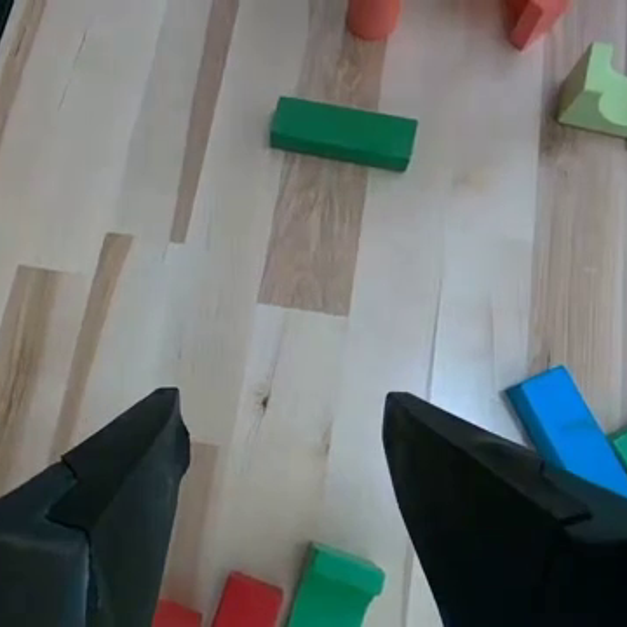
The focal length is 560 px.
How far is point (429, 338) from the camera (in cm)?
27.6
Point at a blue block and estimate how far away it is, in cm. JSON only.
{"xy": [547, 401], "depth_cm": 25.0}
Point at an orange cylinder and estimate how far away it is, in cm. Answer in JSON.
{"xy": [373, 28], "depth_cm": 31.6}
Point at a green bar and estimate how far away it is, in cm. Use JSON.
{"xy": [319, 129], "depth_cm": 29.6}
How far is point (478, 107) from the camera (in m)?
0.308
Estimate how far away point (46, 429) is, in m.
0.277
